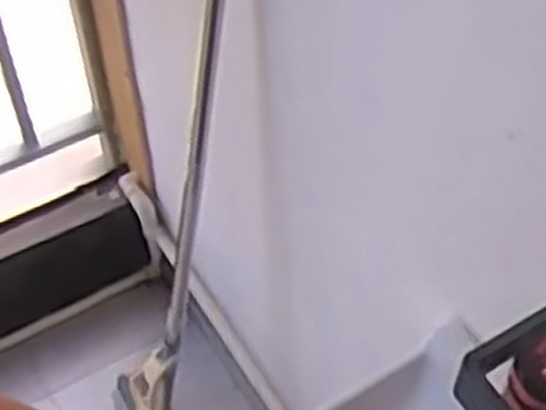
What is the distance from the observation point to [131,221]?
1825mm

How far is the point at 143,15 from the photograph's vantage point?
1.630 metres

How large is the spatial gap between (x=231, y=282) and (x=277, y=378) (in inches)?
8.41

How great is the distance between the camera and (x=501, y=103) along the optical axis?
1384 mm

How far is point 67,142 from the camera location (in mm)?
1762

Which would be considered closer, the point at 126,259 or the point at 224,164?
the point at 224,164

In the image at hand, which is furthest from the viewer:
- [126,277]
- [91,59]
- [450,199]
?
[126,277]

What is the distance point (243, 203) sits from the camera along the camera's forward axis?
154.6cm

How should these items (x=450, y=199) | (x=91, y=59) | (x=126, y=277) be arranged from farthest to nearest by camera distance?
(x=126, y=277), (x=91, y=59), (x=450, y=199)

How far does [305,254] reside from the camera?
1.593m

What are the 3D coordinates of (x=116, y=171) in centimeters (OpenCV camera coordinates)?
(-28.5, -6.1, 181.6)

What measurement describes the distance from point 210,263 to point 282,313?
0.152 m

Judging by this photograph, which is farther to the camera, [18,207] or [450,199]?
[18,207]

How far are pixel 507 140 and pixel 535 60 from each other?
12.3 centimetres

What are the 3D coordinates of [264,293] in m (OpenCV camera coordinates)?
(-0.013, 0.147, 1.637)

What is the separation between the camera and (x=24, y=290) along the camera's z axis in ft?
5.938

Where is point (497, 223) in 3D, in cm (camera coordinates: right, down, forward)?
(34.6, 2.9, 149.8)

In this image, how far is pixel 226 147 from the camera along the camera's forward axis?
1509 millimetres

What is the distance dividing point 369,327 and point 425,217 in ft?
0.777

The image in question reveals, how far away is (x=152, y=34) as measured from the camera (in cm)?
163.1

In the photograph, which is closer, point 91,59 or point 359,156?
point 359,156

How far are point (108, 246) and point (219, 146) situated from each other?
43.4cm

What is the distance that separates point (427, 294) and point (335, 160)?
0.268 m
